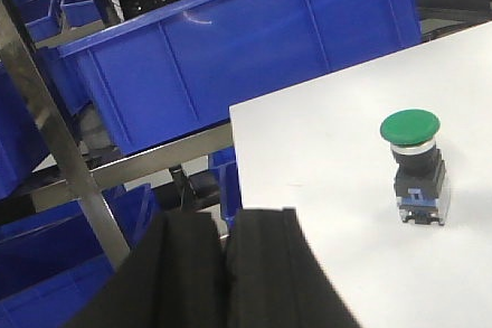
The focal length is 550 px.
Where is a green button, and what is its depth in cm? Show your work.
Location: (408, 127)
Edge pixels: (380, 127), (438, 127)
Span in the image = 438 - 380 = 58 px
Actual span: about 3.7 cm
Distance from the camera = focal length * actual span / span in the image = 550 * 3.7 / 58 = 35.1 cm
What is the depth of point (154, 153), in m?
0.76
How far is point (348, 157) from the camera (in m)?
0.49
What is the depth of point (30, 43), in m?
0.73
